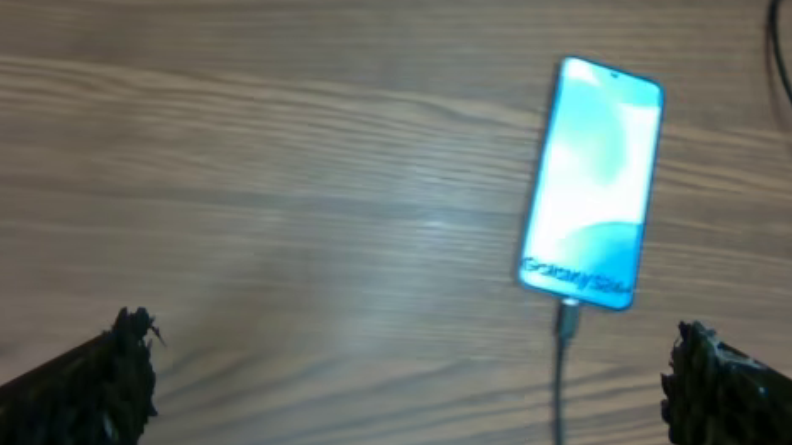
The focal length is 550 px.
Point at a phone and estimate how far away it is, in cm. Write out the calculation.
Position in the image: (579, 256)
Opposite edges: (572, 297), (619, 70)
Size in pixels = sqrt((619 - 572)^2 + (297 - 70)^2) = 232 px
Real size: about 15.6 cm
Depth = focal length * real size / size in pixels = 550 * 15.6 / 232 = 37.0 cm
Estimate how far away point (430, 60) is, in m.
0.366
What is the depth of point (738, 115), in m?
0.394
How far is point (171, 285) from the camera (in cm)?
31.1
